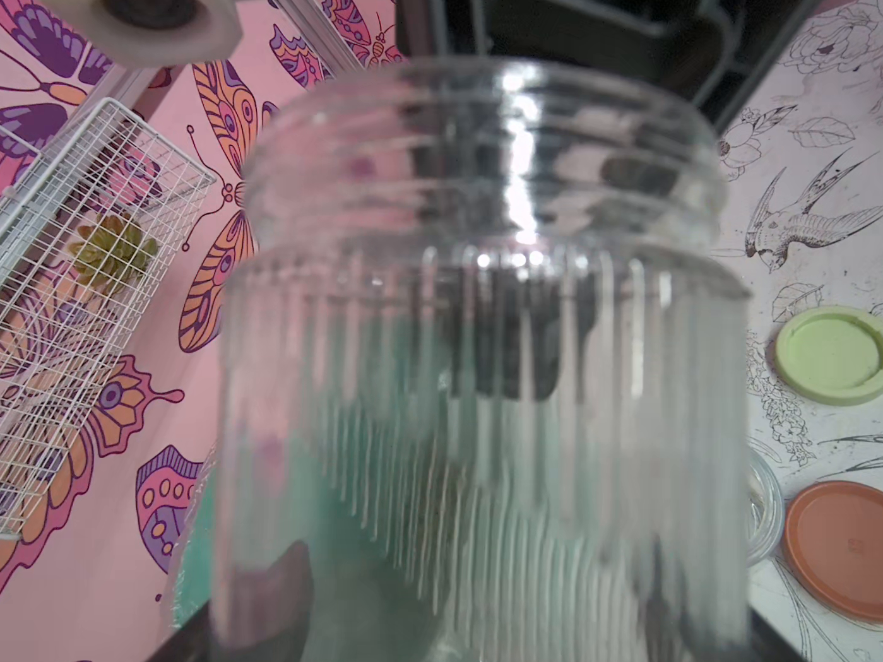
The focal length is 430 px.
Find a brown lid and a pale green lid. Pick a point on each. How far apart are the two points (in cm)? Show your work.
Brown lid: at (858, 546), depth ≈ 29.3 cm
Pale green lid: at (837, 349), depth ≈ 35.9 cm
Offset across the image ≈ 13.0 cm
Depth offset = 35.9 - 29.3 = 6.6 cm
Straight-line distance = √(offset across the image² + depth offset²) = √(13.0² + 6.6²) = 14.6 cm
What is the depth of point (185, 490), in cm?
48.1
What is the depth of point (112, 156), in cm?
44.5
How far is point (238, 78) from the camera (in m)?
0.578
